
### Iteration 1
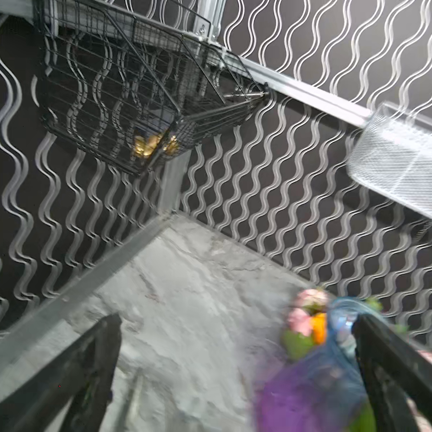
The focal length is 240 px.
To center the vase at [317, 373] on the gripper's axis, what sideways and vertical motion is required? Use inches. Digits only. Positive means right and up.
(+3.6, -7.7)

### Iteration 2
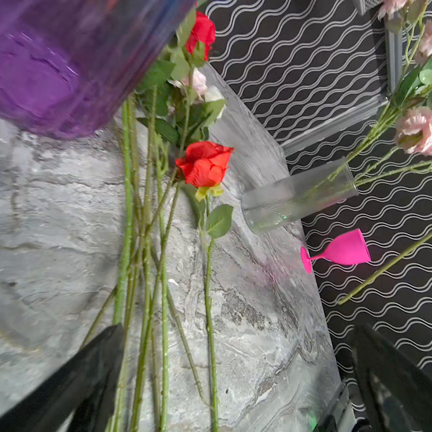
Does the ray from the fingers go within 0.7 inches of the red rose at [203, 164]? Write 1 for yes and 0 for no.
0
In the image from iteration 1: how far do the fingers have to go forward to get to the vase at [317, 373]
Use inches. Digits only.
3.9
